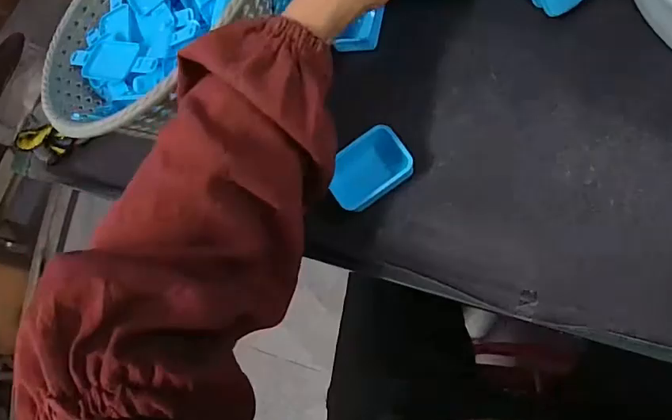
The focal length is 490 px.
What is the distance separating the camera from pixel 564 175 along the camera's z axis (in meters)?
0.30

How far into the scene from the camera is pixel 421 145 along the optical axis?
346 millimetres

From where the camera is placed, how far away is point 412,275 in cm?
32.2

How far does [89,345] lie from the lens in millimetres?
187

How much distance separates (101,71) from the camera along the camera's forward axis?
38.8 centimetres

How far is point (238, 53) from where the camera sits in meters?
0.25

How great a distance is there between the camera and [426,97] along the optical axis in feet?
1.17

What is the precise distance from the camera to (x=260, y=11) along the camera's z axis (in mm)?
351

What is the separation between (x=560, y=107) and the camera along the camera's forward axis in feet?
1.03

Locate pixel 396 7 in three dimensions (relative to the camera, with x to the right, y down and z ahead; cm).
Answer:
(4.6, -17.3, 38.6)

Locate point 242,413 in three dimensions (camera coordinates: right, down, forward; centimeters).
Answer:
(-5.1, 10.4, 23.5)
